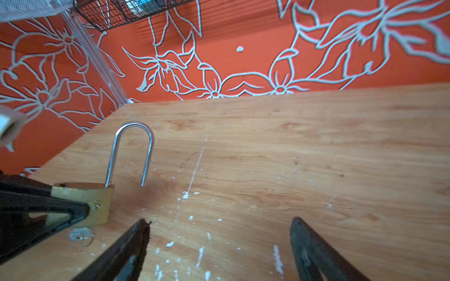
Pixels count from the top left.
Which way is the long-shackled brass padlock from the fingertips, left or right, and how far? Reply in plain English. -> 14.9 cm left to line up with the long-shackled brass padlock.
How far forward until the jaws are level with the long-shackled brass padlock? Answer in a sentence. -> The long-shackled brass padlock is 7.8 cm ahead.
